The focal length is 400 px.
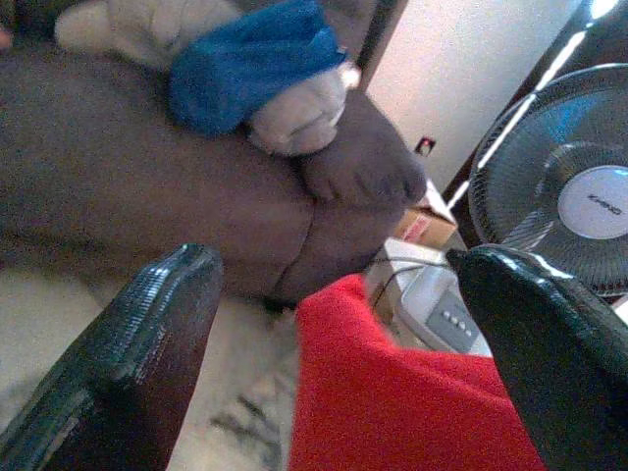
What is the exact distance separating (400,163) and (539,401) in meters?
0.829

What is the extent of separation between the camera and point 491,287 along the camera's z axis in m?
0.089

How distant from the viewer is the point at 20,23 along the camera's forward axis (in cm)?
87.7

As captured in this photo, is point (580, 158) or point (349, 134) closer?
point (580, 158)

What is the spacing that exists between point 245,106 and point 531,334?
2.640ft

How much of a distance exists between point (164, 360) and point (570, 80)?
69.4cm

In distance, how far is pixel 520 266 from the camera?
0.081 m

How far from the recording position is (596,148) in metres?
0.601

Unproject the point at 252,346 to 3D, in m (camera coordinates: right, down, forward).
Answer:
(-0.167, 0.297, 1.038)

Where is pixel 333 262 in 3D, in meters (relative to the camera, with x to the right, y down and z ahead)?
(0.042, 0.073, 1.001)

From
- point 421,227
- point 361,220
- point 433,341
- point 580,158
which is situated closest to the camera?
point 580,158

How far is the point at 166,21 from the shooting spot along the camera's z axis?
34.22 inches

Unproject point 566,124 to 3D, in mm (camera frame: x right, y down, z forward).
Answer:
(378, -165, 596)

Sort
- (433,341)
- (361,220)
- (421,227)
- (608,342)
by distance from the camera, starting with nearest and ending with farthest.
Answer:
(608,342)
(433,341)
(361,220)
(421,227)

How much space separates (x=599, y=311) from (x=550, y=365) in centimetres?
1.2

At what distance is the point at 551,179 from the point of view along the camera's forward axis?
58.9 centimetres

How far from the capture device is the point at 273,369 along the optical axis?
1014 millimetres

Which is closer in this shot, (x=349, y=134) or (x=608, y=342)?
(x=608, y=342)

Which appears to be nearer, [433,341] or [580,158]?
[580,158]

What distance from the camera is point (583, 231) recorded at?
1.826 ft

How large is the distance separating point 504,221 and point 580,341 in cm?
65.9

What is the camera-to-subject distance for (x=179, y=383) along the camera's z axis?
0.232 ft

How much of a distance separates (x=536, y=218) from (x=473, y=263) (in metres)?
0.606
